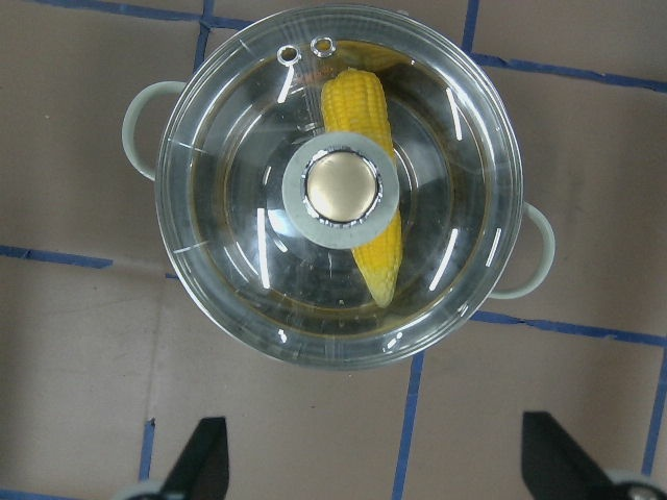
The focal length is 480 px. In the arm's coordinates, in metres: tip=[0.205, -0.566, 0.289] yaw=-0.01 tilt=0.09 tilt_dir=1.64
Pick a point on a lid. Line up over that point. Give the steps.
Lid: pixel (339, 214)
Spot straight below the gripper: (356, 333)
Error right in the image ≈ -0.011 m
Error up in the image ≈ 0.078 m
Image right, in the arm's axes = (cos(yaw), sin(yaw)) = (cos(-0.01), sin(-0.01)) = (1.000, -0.010)
Image up, in the arm's axes = (-sin(yaw), cos(yaw)) = (0.010, 1.000)
Move = error right × image right + error up × image up = -0.011 × (1.000, -0.010) + 0.078 × (0.010, 1.000) = (-0.010, 0.078) m
Target = tip + move = (0.205, -0.566) + (-0.010, 0.078) = (0.195, -0.488) m
Distance to move = √((-0.010)² + 0.078²) = 0.079 m
Lined up already (within 0.02 m)? 0.079 ≥ 0.02, so no
